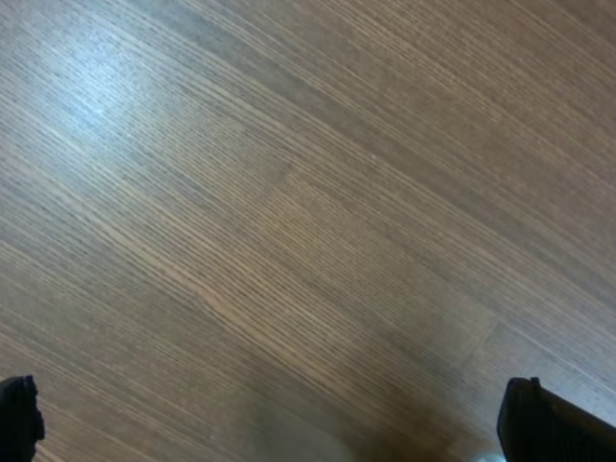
distance camera the spot at 276,65
I need it in cm. 28.6 cm
Checking: how far is the spot at 237,444 from the spot at 566,188, in cm? 26.2 cm
What's the distance to the spot at 471,39 from the camera position, in cm? 30.5 cm
Which one is farther, camera-wise: the spot at 588,418 or the spot at 237,444? the spot at 237,444
How much is the distance from the spot at 276,65 to the spot at 329,17, in cm? 4.4 cm
Give me the depth of the spot at 344,117. I need it in cm. 29.4 cm
